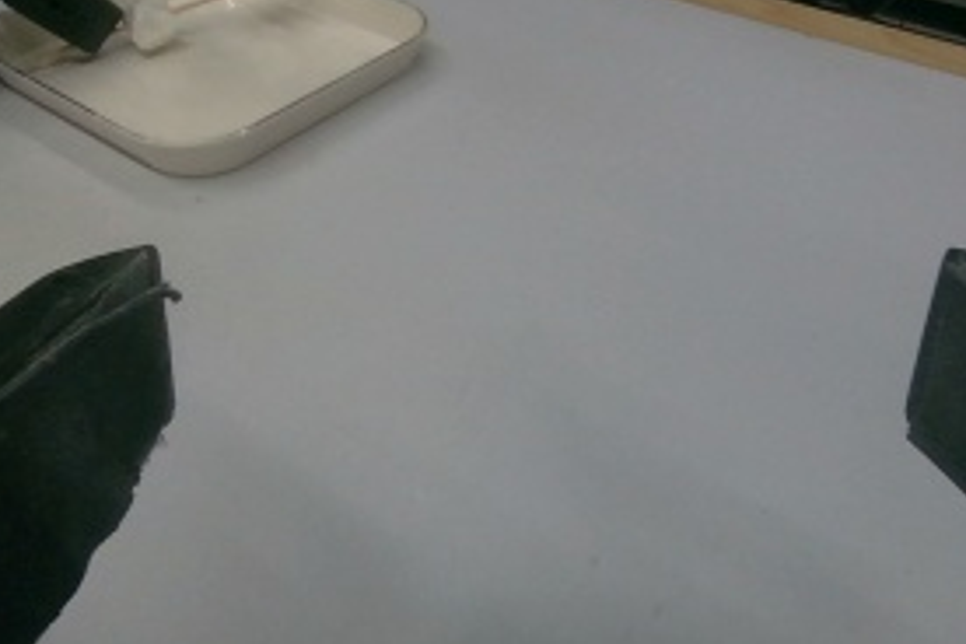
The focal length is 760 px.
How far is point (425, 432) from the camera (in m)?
0.193
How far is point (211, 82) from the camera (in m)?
0.321
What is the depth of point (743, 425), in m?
0.199
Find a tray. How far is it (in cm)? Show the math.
Location: (274, 57)
Opposite edges: (54, 111), (394, 1)
Size in pixels = sqrt((394 - 54)**2 + (111 - 1)**2) = 357 px
True size ~ 15.5 cm
Depth = focal length * true size / size in pixels = 760 * 15.5 / 357 = 33.0 cm
